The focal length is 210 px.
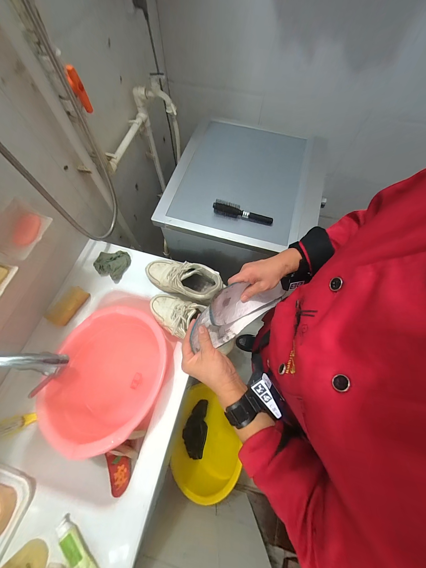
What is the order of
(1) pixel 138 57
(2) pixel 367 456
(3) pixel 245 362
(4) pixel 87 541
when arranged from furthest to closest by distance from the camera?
(3) pixel 245 362
(1) pixel 138 57
(4) pixel 87 541
(2) pixel 367 456

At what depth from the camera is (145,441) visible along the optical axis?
1.740 feet

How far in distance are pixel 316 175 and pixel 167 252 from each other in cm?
95.8

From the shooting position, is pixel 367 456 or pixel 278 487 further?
pixel 278 487

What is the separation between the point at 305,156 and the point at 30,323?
4.304 ft

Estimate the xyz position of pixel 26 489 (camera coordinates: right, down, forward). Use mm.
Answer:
(-439, 485, 488)

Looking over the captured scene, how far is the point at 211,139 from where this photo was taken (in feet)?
3.09

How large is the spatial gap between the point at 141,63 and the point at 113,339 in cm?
90.0

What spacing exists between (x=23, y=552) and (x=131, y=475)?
22.1cm

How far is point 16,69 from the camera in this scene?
1.318 ft

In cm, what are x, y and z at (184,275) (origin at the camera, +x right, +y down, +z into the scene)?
(-7.7, -2.3, 56.9)

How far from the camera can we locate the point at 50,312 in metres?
0.59

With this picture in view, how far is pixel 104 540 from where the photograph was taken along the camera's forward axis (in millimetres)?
450

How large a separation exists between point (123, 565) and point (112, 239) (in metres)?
0.95

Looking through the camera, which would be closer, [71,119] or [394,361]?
[394,361]

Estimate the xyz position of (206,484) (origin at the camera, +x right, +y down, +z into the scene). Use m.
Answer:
(-0.024, 0.791, 0.818)

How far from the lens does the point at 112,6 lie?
0.57 m

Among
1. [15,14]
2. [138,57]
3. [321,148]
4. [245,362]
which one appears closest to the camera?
[15,14]

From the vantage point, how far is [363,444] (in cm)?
17.2

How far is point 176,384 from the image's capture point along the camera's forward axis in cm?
57.8

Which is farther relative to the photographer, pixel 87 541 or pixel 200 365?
pixel 87 541

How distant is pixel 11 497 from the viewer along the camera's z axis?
46.4 cm

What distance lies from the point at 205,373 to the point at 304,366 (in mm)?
171
